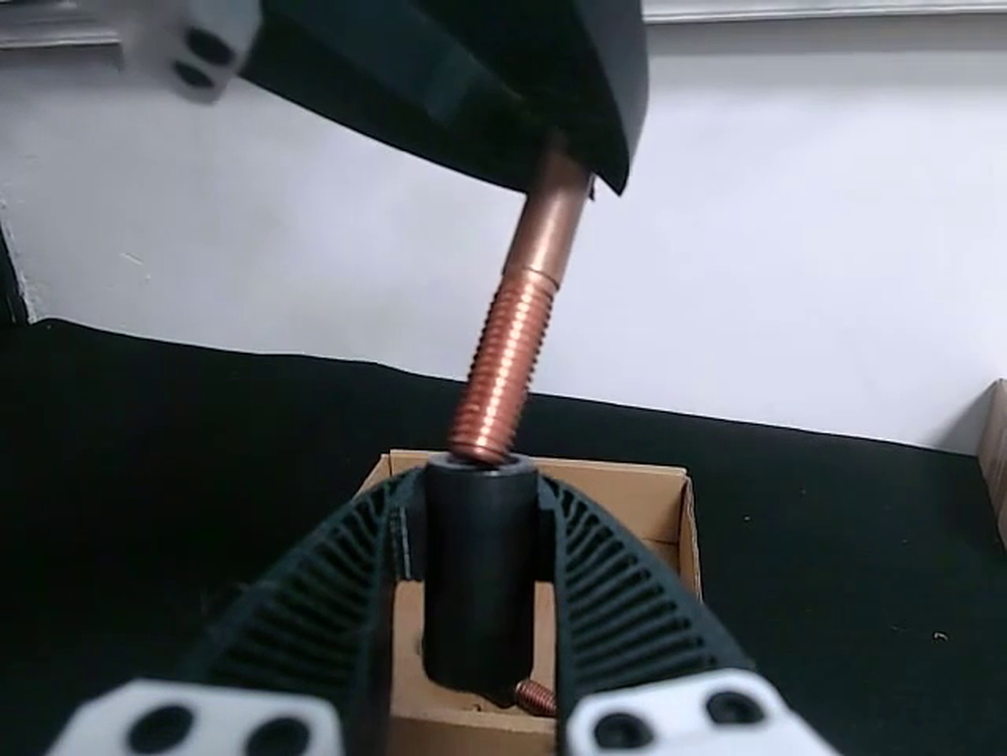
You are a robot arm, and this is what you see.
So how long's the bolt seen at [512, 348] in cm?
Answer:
6 cm.
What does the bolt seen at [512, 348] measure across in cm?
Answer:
1 cm.
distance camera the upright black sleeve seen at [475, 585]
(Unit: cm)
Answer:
12 cm.
